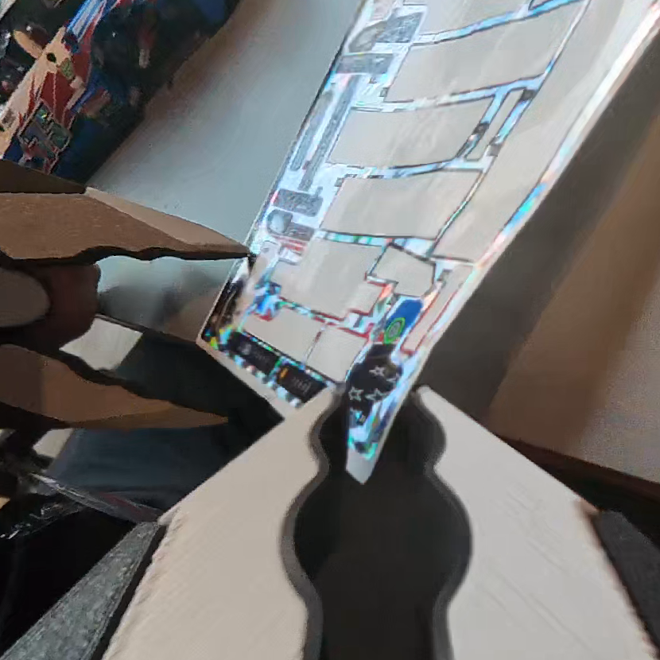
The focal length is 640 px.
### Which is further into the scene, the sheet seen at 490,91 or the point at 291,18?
point at 291,18

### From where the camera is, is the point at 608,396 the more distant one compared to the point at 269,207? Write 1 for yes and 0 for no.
0

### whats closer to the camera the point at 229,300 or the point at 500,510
point at 500,510

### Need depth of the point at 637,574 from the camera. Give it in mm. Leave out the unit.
77

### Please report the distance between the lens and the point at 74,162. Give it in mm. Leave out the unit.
448

